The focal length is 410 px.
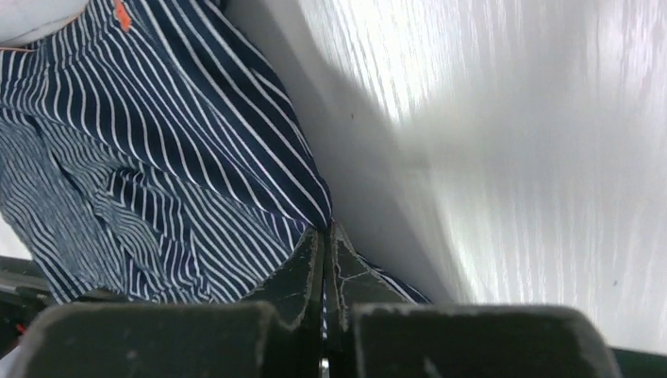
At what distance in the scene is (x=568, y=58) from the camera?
11.8 centimetres

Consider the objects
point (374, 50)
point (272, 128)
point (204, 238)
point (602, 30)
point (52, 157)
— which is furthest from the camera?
point (52, 157)

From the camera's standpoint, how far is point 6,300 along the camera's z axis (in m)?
0.462

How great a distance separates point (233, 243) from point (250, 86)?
0.092 metres

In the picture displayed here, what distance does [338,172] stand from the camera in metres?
0.174

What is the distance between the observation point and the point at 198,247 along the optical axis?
231 mm

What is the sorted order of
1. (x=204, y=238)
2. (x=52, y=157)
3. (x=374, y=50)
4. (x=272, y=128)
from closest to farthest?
(x=374, y=50) → (x=272, y=128) → (x=204, y=238) → (x=52, y=157)

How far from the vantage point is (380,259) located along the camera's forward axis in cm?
18.7

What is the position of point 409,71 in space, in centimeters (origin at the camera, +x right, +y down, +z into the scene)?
(2.6, -4.0, 14.0)

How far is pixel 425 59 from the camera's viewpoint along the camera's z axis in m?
0.135

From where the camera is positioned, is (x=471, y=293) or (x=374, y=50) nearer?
(x=374, y=50)

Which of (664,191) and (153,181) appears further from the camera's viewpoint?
(153,181)

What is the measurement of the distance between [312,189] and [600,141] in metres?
0.102

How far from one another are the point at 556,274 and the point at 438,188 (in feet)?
0.180

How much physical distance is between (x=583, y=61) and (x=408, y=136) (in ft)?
0.193

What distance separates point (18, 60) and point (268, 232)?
0.179 m

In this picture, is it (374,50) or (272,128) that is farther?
(272,128)

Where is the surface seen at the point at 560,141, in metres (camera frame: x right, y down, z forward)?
(0.072, -0.015, 0.130)

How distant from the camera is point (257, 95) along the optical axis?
160 millimetres

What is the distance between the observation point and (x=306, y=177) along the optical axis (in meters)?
0.168

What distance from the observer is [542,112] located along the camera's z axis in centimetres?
12.8

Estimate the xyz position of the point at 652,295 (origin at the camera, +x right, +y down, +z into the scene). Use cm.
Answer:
(11.1, 3.7, 14.3)

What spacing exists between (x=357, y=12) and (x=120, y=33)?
114 millimetres
